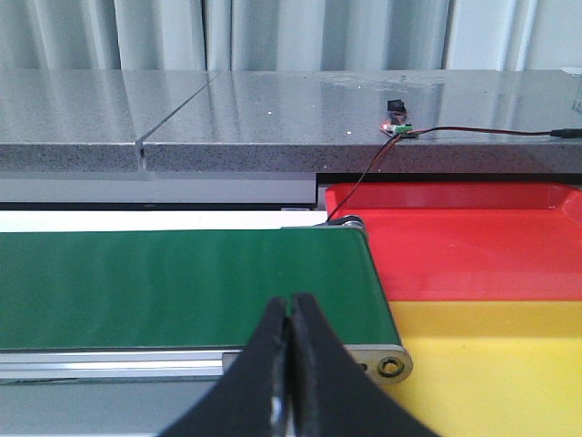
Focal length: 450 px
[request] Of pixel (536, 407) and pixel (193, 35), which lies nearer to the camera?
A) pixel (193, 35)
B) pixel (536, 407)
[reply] B
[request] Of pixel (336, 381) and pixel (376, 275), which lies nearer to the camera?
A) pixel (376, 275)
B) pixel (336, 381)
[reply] B
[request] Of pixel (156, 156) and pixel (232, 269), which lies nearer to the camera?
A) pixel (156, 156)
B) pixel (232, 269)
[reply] B
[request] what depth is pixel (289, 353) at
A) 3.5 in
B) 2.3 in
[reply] A
